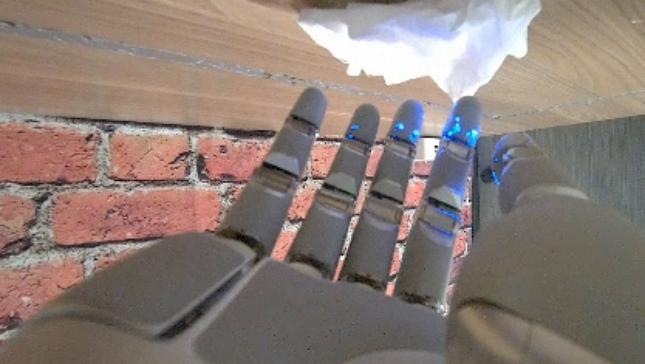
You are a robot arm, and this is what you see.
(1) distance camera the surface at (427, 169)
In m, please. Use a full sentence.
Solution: The camera sees the surface at (427, 169) at a depth of 0.824 m.
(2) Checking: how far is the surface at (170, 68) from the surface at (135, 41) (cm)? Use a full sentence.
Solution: The actual distance between the surface at (170, 68) and the surface at (135, 41) is close to 5.2 cm.
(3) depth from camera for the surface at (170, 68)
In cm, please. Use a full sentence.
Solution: The range from the camera to the surface at (170, 68) is 28.5 cm.
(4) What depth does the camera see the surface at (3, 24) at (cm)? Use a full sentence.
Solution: Looking through the camera, the surface at (3, 24) is about 21.7 cm away.
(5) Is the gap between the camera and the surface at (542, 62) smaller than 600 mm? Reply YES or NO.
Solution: YES
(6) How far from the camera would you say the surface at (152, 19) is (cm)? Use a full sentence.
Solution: Seen from the camera, the surface at (152, 19) lies at a depth of 20.5 cm.
